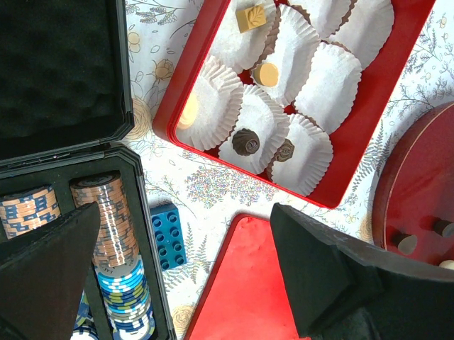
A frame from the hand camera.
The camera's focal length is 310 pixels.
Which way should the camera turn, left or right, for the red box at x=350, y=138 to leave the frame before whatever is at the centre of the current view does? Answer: left
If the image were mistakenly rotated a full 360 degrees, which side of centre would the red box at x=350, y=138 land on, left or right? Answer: right
